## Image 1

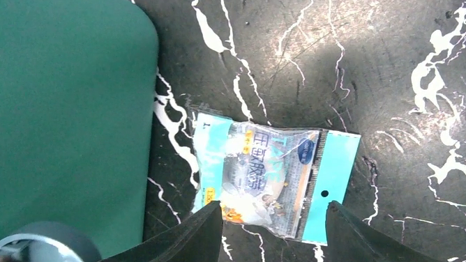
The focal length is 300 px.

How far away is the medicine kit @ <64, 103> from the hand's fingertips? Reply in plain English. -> About 0.099 m from the medicine kit @ <64, 103>.
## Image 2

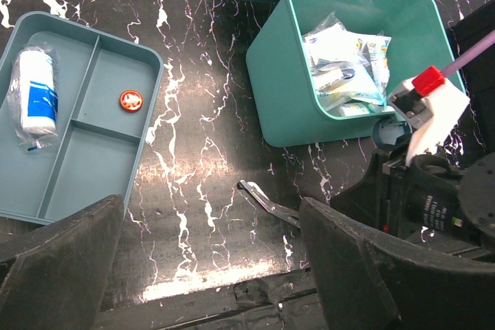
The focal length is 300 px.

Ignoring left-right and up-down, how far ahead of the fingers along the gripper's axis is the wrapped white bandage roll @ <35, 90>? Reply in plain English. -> Still 0.165 m.
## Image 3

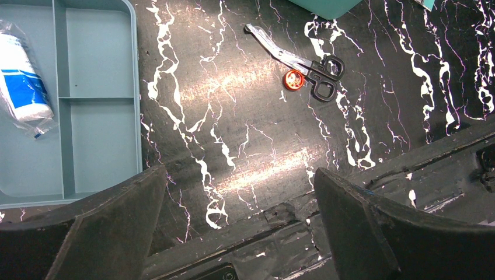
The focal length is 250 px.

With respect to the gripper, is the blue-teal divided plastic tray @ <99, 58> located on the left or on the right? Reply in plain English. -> It's left for the blue-teal divided plastic tray @ <99, 58>.
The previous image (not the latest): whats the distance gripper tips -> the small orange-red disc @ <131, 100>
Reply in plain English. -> 0.238 m away.
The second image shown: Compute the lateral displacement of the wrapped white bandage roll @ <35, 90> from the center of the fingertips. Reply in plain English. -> Estimate: 0.176 m to the left.
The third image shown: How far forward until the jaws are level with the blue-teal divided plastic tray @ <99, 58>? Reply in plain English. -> 0.170 m or so.
